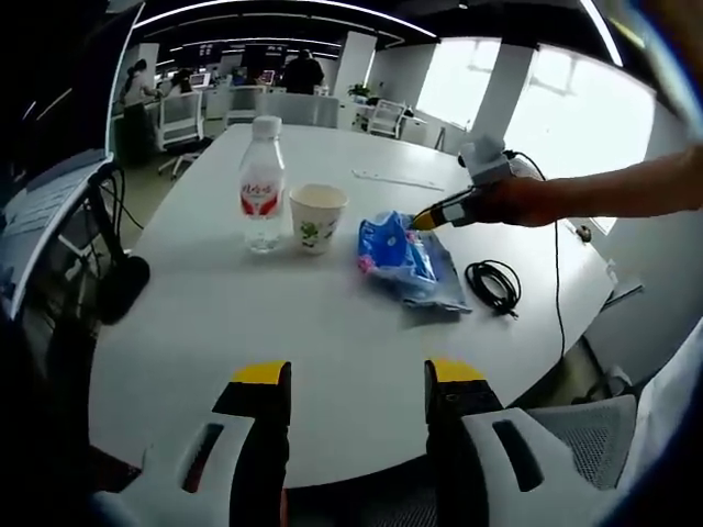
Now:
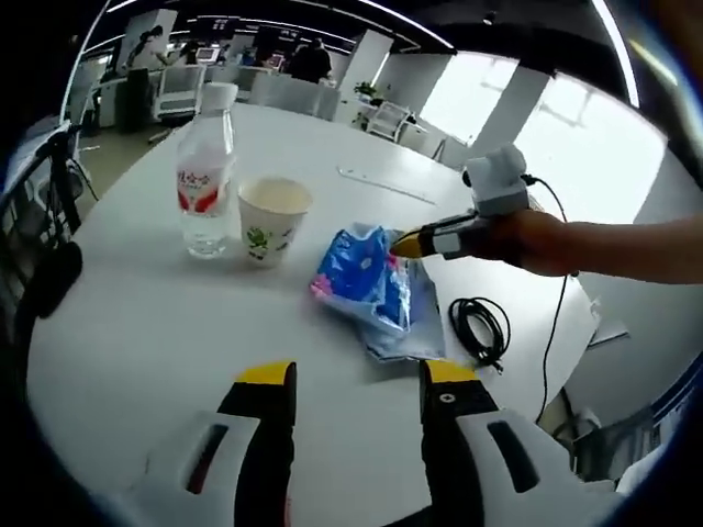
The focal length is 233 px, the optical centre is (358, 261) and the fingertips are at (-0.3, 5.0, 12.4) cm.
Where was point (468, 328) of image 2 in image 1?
[483, 285]
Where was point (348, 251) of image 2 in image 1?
[374, 235]
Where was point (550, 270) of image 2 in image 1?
[539, 221]
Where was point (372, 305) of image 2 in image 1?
[411, 267]
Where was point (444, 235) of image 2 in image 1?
[450, 206]
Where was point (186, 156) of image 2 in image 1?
[243, 174]
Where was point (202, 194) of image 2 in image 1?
[266, 200]
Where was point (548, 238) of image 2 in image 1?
[531, 196]
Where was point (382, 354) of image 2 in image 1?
[418, 302]
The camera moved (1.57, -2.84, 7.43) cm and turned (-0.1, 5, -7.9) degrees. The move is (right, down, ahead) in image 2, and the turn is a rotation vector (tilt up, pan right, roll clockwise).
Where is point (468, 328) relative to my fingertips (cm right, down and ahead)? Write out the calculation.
Same point in image 1: (483, 285)
Lens distortion: too large to triangulate
Estimated depth ≈ 28.3 cm
Right of the camera ≈ 15.0 cm
Down from the camera ≈ 9.1 cm
Offset = (right, down, depth) − fingertips = (15.0, 9.1, 28.3) − (-0.3, 5.0, 12.4) = (15.3, 4.1, 15.9) cm
Between the fingers? no
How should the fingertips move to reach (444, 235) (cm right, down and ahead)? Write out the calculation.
Same point in image 1: (450, 206)
Lens distortion: too large to triangulate
Estimated depth ≈ 24.5 cm
Right of the camera ≈ 9.5 cm
Down from the camera ≈ -2.9 cm
Offset = (right, down, depth) − fingertips = (9.5, -2.9, 24.5) − (-0.3, 5.0, 12.4) = (9.8, -7.9, 12.1) cm
Between the fingers? no
